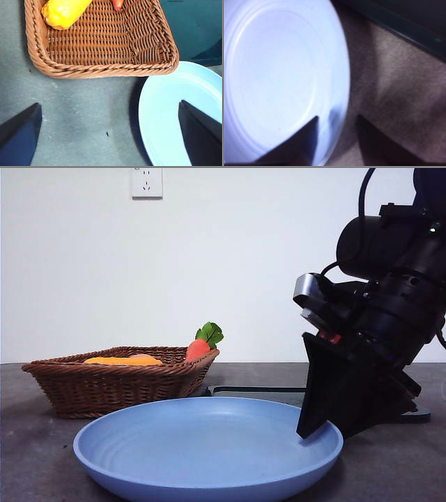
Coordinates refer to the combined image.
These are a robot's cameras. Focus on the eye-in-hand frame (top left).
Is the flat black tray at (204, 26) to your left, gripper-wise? no
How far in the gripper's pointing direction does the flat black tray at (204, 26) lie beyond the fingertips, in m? 0.386 m
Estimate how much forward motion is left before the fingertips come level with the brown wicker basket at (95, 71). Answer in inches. 6.1 in
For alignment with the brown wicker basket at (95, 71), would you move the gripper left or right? left
